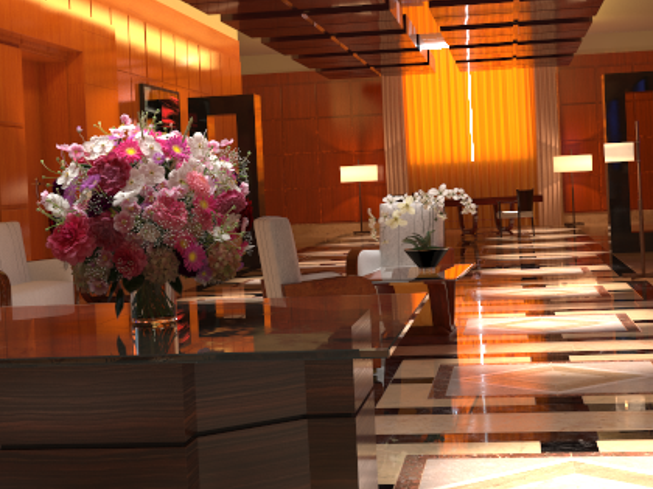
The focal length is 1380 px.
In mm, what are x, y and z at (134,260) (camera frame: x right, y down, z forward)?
(-563, 45, 4027)

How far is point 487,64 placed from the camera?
2622 cm

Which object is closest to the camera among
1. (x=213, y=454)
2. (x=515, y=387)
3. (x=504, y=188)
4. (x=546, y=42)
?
(x=213, y=454)

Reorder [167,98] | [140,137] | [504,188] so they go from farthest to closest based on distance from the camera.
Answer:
[504,188] > [167,98] > [140,137]

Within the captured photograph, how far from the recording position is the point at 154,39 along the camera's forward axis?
61.8 ft

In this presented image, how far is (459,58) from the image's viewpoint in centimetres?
2455

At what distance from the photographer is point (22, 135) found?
44.4 ft

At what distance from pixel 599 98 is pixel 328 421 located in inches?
1081

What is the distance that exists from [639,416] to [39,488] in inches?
142

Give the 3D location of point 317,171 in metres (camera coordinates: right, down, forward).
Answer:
(-0.20, -1.67, 31.39)

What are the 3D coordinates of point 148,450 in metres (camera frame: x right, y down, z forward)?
(-0.46, 0.54, 3.59)

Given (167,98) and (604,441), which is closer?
(604,441)

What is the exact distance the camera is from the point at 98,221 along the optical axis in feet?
13.2

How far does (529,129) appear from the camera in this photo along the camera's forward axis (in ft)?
100

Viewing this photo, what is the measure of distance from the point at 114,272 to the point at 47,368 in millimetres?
573

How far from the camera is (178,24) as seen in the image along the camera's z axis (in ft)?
66.7

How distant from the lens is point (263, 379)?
12.6 ft

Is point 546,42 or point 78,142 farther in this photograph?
point 546,42

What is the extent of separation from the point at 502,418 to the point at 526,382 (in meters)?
1.13

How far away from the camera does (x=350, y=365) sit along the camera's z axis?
3.92 m

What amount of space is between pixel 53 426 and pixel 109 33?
13.0 metres

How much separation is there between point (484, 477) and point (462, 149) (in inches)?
1018
